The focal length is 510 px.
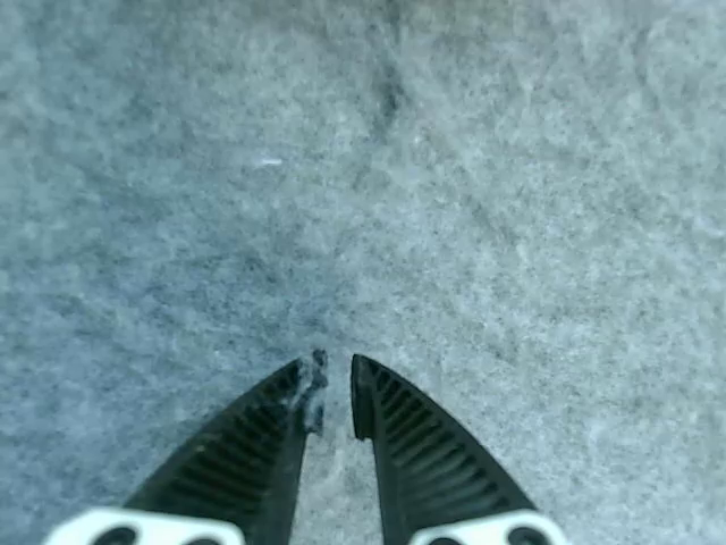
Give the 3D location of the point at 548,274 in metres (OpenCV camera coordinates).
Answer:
(0.047, 0.000, 0.141)

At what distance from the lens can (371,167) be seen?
135mm

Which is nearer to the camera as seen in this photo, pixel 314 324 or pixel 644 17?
pixel 314 324

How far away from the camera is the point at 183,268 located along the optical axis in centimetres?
12.6

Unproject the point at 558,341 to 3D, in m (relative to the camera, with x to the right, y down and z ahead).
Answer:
(0.050, 0.019, 0.141)

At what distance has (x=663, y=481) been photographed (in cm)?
14.3

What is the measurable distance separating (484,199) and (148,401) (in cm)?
9.9

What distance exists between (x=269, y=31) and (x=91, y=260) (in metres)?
0.073

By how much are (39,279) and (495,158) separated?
0.118 metres

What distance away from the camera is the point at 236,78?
0.431 ft

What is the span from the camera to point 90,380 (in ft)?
0.394

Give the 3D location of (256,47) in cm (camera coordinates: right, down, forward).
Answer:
(-3.1, -5.9, 13.3)

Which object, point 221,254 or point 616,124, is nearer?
point 221,254

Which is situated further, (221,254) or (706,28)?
(706,28)

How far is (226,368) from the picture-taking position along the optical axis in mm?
125

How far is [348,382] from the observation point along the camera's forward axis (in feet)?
0.428

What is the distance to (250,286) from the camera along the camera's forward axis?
12.8 centimetres

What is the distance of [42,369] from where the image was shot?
0.119 metres

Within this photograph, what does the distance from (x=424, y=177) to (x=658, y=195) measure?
0.228 feet

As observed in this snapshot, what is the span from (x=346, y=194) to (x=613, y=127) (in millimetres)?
80
